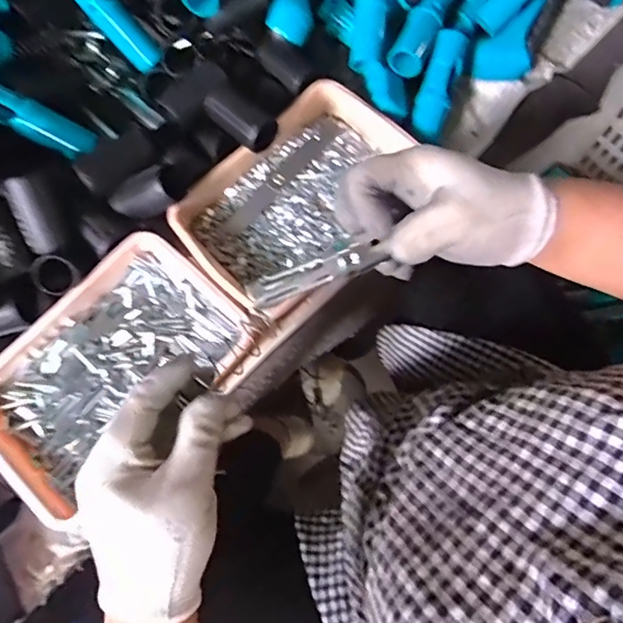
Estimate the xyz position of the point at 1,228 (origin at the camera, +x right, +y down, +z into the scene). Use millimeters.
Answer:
(-245, -67, 411)

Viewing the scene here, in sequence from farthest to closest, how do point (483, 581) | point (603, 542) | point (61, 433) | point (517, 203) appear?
point (61, 433) > point (517, 203) > point (483, 581) > point (603, 542)

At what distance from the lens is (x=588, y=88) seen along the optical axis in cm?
51.3

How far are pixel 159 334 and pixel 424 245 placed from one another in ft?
0.805

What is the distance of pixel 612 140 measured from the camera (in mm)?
923

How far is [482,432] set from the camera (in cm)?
32.6

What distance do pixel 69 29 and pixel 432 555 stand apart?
1.735ft

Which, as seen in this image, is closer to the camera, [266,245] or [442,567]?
[442,567]

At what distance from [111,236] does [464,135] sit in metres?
0.338

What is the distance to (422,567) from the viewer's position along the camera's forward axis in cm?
28.0

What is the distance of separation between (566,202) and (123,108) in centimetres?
39.6

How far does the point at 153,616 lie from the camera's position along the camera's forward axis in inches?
10.63

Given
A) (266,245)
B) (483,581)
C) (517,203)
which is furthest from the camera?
(266,245)

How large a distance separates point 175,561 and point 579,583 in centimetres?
18.5

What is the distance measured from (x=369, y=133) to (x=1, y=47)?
1.034 feet

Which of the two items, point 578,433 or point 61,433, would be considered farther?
point 61,433

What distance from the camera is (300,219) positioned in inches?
18.23

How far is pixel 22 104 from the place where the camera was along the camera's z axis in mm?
407

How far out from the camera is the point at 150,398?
0.289m

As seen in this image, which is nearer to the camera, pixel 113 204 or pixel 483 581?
pixel 483 581

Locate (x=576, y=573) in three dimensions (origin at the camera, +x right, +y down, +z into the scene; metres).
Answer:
(0.107, 0.105, 0.216)

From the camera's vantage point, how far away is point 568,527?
24.6cm

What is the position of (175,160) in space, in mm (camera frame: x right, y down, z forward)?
(-116, -129, 436)
